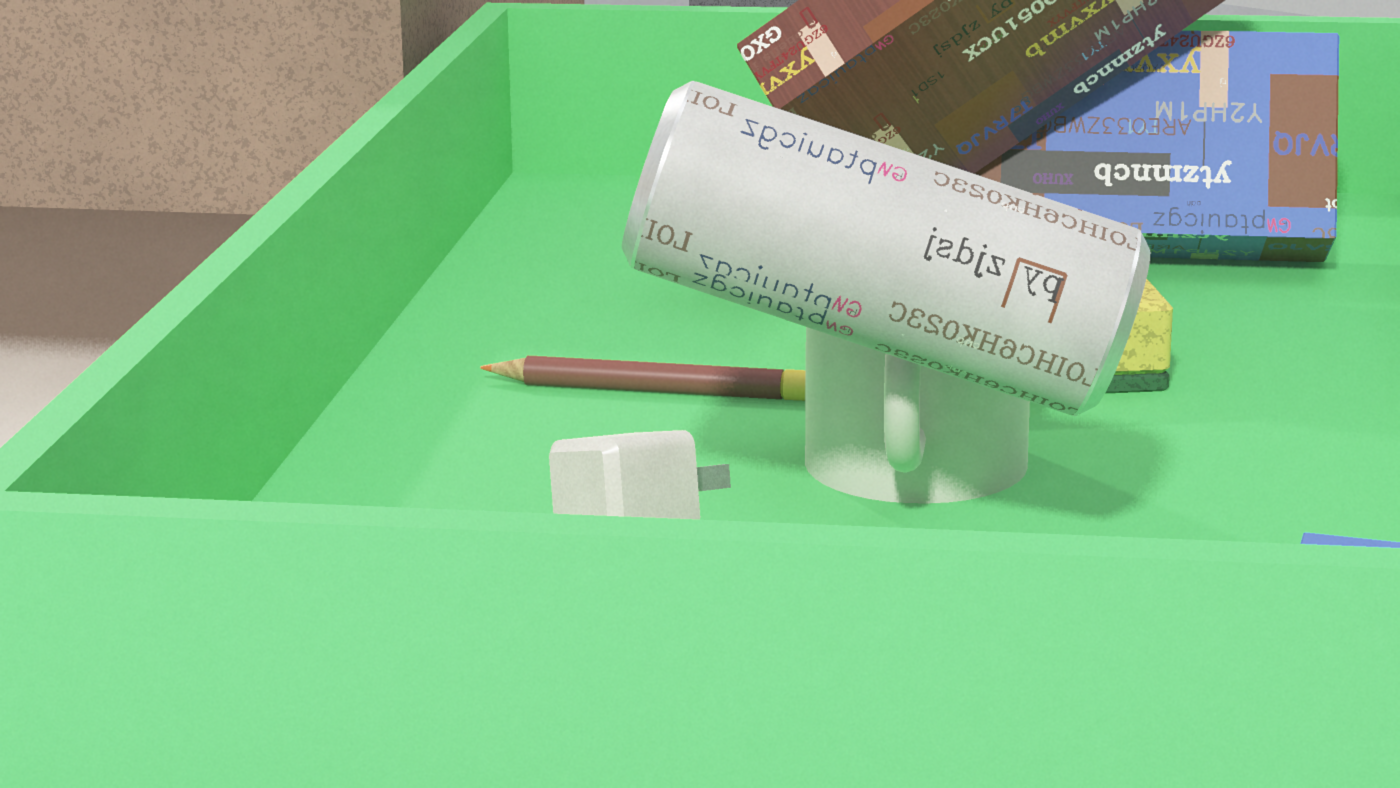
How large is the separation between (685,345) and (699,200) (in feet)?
0.793

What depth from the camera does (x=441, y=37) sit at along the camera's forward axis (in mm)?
1152

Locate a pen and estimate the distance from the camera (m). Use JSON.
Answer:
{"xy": [655, 377], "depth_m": 0.886}

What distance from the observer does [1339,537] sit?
2.229 ft

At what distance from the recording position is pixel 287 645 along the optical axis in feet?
1.966

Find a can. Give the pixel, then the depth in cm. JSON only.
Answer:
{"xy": [886, 249], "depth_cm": 69.9}

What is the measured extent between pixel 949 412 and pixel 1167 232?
0.248m

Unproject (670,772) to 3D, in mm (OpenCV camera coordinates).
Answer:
(-7, 84, 597)

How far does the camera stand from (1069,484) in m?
0.809

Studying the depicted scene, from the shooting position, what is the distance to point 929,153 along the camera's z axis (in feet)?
3.256

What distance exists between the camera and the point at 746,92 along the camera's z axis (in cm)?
114.8

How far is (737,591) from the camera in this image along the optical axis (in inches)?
22.86

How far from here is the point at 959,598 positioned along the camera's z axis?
57.5 centimetres

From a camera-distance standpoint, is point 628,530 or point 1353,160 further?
point 1353,160

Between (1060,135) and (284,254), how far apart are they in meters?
0.328

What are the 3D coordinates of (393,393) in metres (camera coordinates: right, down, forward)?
(-0.102, 0.000, 0.894)

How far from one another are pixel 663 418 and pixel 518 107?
330mm

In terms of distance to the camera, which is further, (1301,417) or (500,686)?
(1301,417)

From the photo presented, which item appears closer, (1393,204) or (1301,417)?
(1301,417)
